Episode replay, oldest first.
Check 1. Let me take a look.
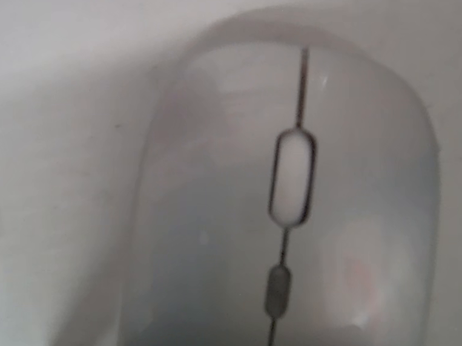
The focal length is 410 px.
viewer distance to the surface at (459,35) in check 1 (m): 0.084
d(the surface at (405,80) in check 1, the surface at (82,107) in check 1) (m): 0.066
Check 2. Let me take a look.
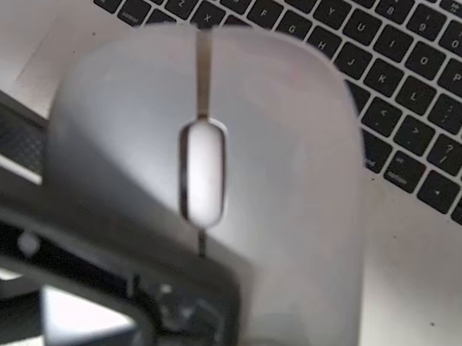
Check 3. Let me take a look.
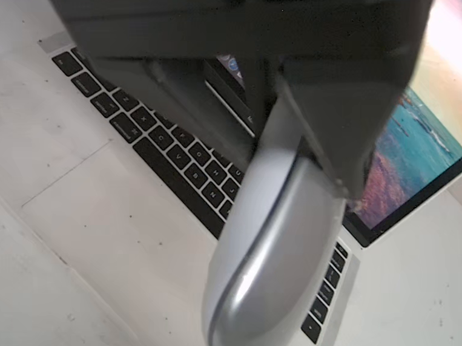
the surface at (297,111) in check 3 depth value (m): 0.092
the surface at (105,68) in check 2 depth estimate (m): 0.071
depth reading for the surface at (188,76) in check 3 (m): 0.104
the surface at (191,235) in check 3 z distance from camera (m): 0.292
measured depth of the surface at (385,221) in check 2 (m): 0.224
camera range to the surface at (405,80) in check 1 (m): 0.083
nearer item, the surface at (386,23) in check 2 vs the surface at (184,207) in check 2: surface at (184,207) in check 2
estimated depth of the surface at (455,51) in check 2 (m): 0.236
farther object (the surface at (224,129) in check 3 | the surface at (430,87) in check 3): surface at (430,87) in check 3
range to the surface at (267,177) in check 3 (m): 0.112
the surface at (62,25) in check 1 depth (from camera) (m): 0.082
